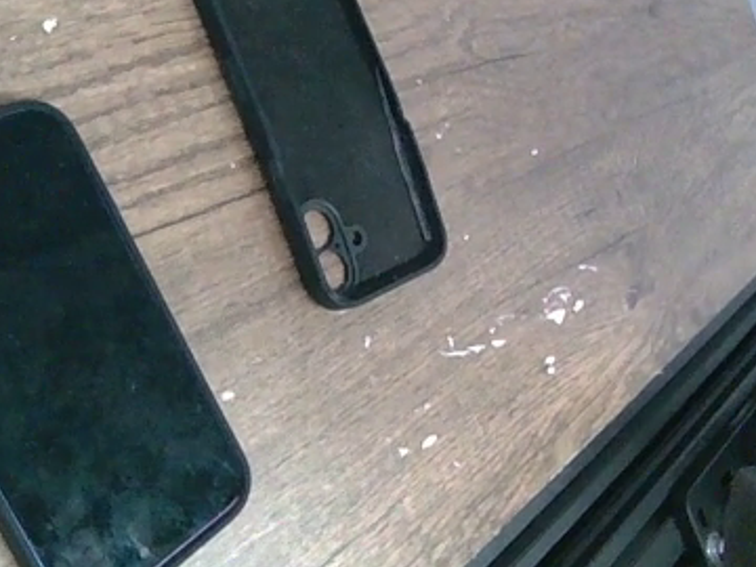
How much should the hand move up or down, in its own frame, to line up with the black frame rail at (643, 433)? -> 21.5 centimeters down.
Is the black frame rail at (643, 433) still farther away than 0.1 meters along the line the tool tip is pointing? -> Yes.
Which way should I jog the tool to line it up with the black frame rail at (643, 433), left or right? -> Right.
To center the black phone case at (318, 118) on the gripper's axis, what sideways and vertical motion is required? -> 0.8 centimeters to the left / 2.9 centimeters down.
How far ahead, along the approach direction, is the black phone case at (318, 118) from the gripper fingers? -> 25.4 centimeters.
